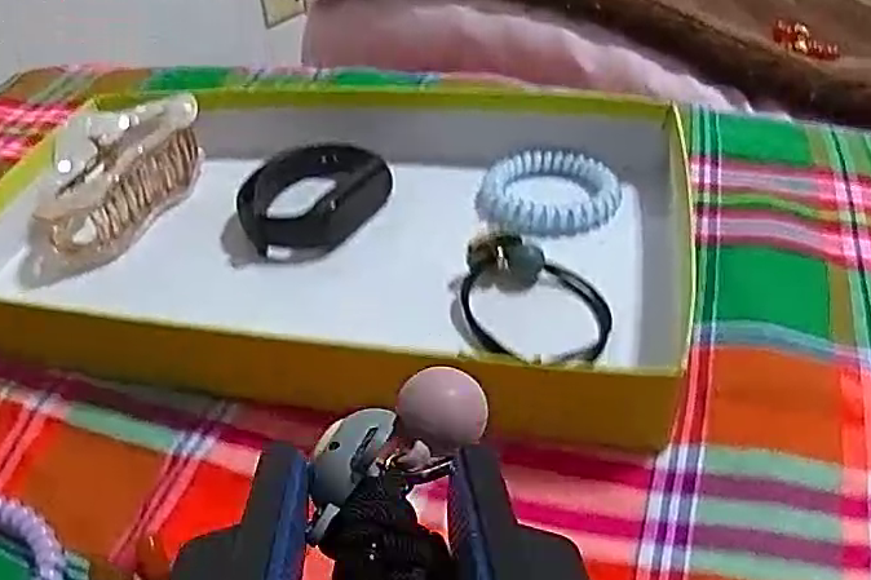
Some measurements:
Input: Which do you think is wider in real life, the gold hair clip or the pink bead?
Output: the gold hair clip
Input: The gold hair clip is the target. Does the pink bead need to go farther from the camera or closer to it to reach it? Answer with one word.
Output: farther
Input: Which direction, right or left, would a robot push the gold hair clip to get it to the pink bead?
Output: right
Input: Compared to the pink bead, is the gold hair clip down or up on screen?
Output: up
